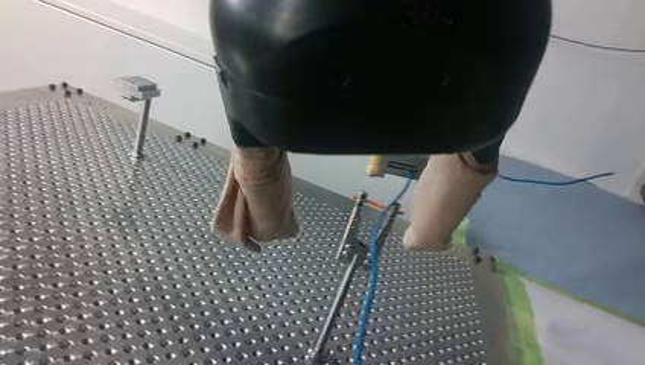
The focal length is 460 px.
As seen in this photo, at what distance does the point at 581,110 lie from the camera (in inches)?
49.49

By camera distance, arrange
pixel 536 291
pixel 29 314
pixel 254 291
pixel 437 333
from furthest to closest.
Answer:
pixel 536 291, pixel 437 333, pixel 254 291, pixel 29 314

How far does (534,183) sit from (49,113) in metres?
1.00

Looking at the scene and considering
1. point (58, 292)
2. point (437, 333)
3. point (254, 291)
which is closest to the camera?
point (58, 292)

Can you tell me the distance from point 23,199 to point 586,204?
1.08 metres

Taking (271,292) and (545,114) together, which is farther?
(545,114)

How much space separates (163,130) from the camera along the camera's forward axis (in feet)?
2.60

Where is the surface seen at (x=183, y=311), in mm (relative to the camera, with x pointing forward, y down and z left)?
(420, 104, 131)

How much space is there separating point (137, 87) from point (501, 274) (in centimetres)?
58.6

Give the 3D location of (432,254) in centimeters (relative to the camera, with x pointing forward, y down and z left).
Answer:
(70.0, 8.8, -15.9)

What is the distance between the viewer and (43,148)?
23.72 inches

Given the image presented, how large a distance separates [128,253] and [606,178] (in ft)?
4.28

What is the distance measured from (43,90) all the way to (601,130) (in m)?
1.32

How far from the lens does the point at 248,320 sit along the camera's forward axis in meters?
0.44

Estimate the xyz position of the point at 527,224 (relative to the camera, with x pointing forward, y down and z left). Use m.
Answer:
(0.945, 0.056, -0.406)

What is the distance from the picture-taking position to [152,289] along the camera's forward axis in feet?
1.42

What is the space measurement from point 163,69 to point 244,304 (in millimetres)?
961

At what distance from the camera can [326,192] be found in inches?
30.75

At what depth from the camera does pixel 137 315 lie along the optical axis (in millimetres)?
398

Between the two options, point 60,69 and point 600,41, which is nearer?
point 600,41

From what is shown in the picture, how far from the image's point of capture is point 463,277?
664mm

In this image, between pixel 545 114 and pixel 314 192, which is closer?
pixel 314 192

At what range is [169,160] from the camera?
694mm
